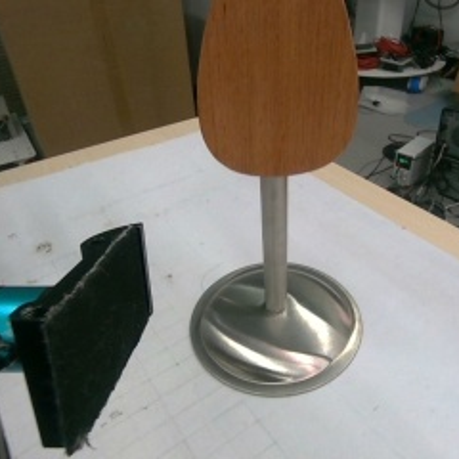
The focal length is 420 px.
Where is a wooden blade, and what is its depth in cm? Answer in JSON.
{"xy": [278, 79], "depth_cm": 18.7}
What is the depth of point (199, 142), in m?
0.672
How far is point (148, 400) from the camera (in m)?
0.306
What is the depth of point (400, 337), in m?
0.349
